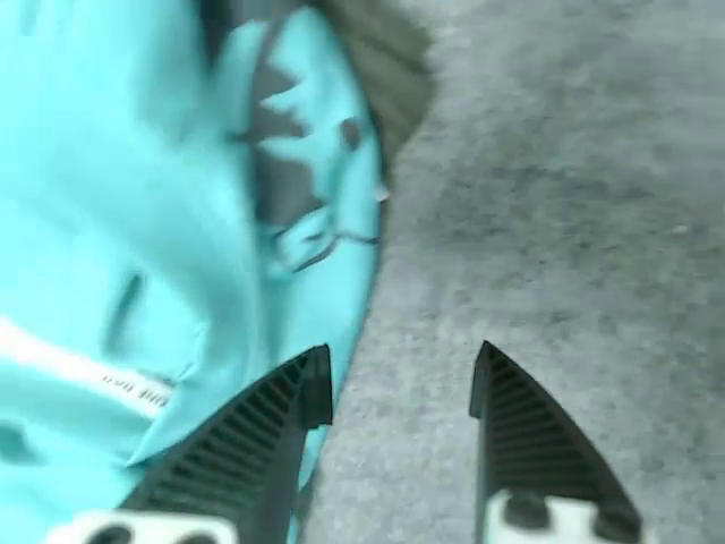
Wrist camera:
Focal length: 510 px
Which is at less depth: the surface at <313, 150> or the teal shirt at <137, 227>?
The teal shirt at <137, 227>.
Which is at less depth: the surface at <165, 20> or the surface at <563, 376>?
The surface at <165, 20>.
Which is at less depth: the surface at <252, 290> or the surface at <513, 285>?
The surface at <252, 290>.
